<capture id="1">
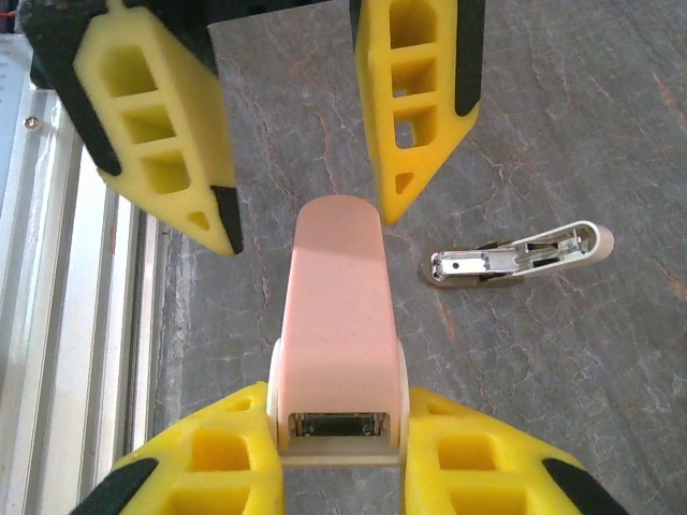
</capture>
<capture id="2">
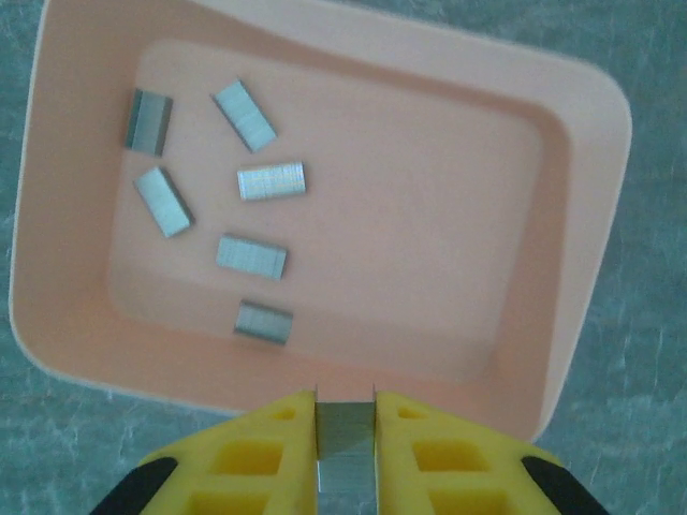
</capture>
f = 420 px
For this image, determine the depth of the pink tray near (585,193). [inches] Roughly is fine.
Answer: 6 inches
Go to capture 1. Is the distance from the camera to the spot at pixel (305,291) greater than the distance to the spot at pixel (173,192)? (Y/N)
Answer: N
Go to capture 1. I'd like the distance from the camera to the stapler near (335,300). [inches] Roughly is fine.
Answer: 3 inches
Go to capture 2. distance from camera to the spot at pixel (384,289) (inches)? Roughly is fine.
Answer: 7 inches
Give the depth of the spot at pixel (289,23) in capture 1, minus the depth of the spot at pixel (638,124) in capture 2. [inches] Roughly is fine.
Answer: 7 inches
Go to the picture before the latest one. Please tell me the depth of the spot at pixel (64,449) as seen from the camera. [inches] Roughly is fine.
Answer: 10 inches
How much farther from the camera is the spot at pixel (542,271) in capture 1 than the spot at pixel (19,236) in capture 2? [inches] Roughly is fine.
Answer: 5 inches
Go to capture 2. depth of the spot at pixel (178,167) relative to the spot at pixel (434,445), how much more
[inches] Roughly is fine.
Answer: 4 inches
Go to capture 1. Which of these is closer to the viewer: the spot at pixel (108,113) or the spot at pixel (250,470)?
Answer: the spot at pixel (250,470)
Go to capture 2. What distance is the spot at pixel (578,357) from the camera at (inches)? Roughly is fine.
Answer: 7 inches
